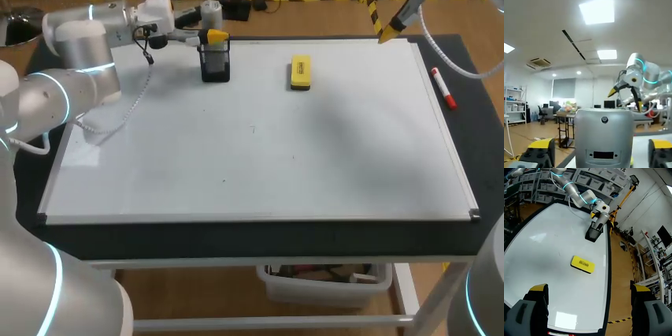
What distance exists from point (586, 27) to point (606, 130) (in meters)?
2.437

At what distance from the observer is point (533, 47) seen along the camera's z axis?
109.13 inches

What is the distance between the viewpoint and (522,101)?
3.865m

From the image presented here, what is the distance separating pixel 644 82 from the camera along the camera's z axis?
0.576 metres

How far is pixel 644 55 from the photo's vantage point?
306.2cm

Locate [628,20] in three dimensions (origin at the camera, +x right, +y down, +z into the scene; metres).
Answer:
(0.766, -1.361, 1.731)

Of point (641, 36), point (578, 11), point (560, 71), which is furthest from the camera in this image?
point (560, 71)

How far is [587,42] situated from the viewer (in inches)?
106.45

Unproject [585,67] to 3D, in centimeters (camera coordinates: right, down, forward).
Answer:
(-13.0, -71.0, 427.2)

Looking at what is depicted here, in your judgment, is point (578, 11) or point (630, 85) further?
point (578, 11)

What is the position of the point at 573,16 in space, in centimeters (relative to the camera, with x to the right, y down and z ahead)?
(-34.4, -138.3, 174.9)

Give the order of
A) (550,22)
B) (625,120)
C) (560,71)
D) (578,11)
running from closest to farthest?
(625,120), (578,11), (550,22), (560,71)

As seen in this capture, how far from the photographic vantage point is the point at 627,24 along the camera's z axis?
1.865 meters

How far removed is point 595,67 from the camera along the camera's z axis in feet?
13.949

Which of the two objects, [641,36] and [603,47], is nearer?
[641,36]

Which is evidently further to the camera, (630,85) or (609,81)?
(609,81)

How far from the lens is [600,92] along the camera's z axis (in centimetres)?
515.1

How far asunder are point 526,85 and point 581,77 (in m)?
2.915

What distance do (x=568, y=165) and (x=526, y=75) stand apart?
209.99 inches

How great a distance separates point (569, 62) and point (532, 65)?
5.712ft

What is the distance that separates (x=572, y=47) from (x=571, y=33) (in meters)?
0.677

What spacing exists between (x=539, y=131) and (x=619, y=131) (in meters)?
3.769

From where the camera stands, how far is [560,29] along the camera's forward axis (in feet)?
7.004
